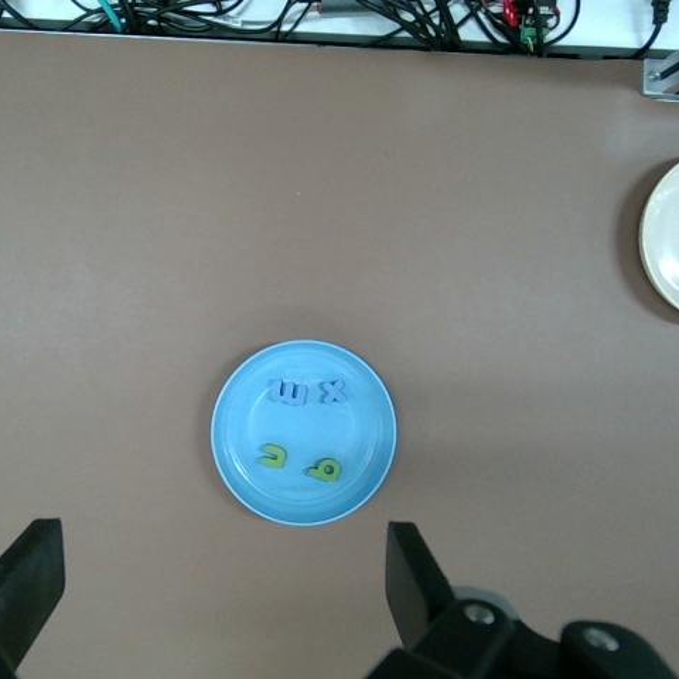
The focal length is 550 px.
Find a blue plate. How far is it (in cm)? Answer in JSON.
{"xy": [303, 425], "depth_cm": 60.7}
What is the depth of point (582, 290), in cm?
63.3
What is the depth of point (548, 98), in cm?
63.3
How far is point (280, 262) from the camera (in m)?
0.613
